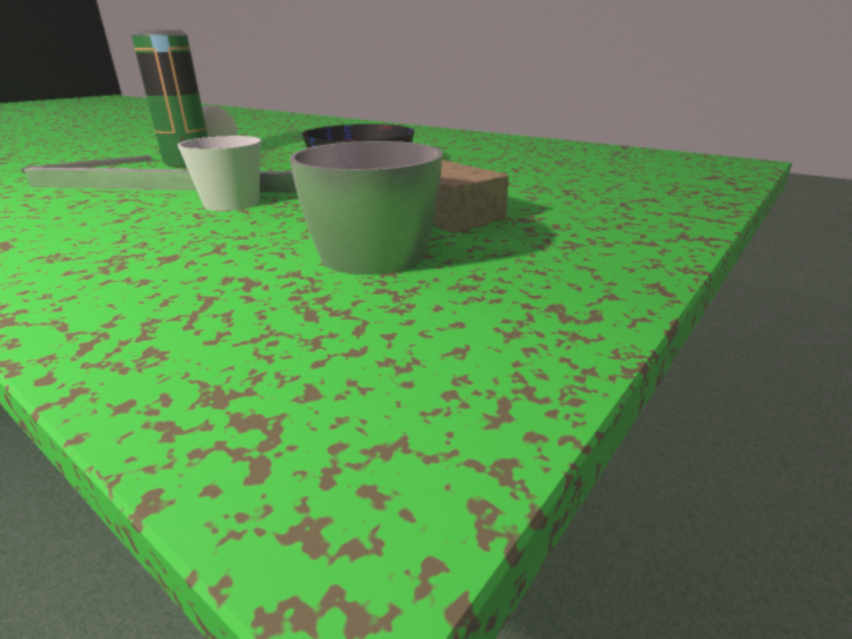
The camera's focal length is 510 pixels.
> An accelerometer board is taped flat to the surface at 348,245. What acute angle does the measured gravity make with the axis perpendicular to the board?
78 degrees
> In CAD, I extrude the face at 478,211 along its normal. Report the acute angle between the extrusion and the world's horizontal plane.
0 degrees
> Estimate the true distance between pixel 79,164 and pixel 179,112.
13.7 cm
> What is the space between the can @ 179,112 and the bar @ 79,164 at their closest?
2.6 cm
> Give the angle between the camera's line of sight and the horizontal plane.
28 degrees
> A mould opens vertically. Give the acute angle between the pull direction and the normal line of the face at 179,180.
90 degrees
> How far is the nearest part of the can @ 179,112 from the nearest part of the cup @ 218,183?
14.4 cm
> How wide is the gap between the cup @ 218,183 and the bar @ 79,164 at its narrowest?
21.8 cm
